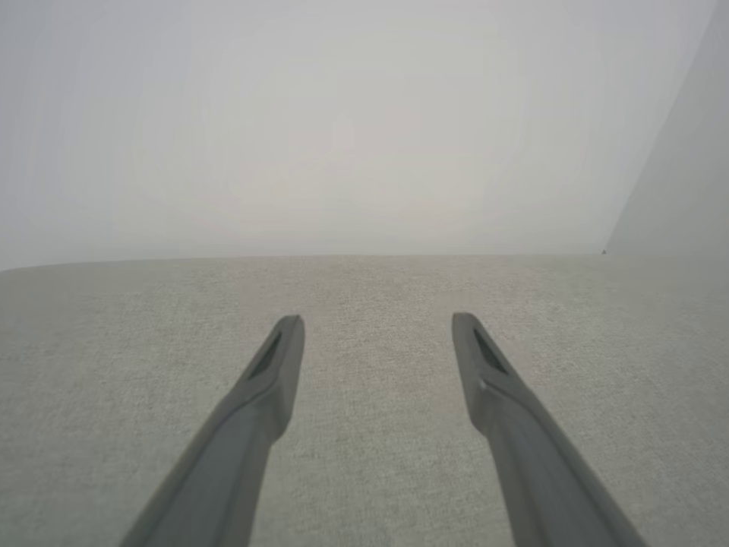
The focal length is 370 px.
Query: From the camera's viewpoint, is the spot at (163, 367) closer in than the spot at (459, 70)? Yes or no?
Result: yes
Query: Give the depth of the spot at (591, 150) relative to the camera. Use cm.
Result: 61.7 centimeters
Query: If I'm looking through this camera, how far away is the spot at (80, 135)? Use cm.
Result: 44.4 centimeters
